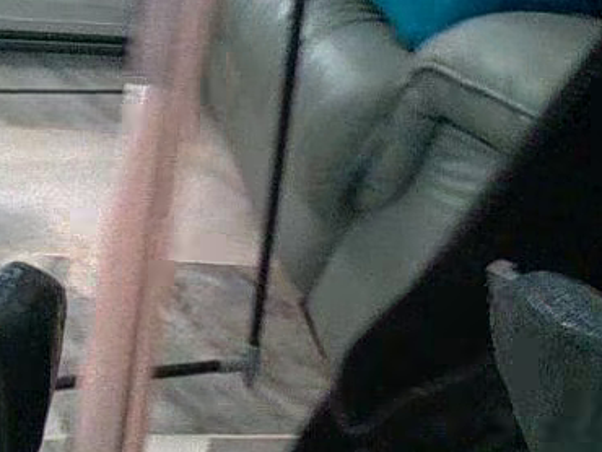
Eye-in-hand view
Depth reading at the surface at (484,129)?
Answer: Around 67.2 cm.
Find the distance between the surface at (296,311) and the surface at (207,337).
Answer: Around 14.8 cm.
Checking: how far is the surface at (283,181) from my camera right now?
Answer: Around 90.3 cm.
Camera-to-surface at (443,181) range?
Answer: Around 73.6 cm.
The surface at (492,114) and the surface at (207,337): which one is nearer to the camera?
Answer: The surface at (492,114).
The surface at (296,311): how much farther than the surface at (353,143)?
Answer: Around 22.7 cm.
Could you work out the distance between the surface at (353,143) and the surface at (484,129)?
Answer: Around 17.6 cm.
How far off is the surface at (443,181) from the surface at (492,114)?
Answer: Around 10.0 cm.
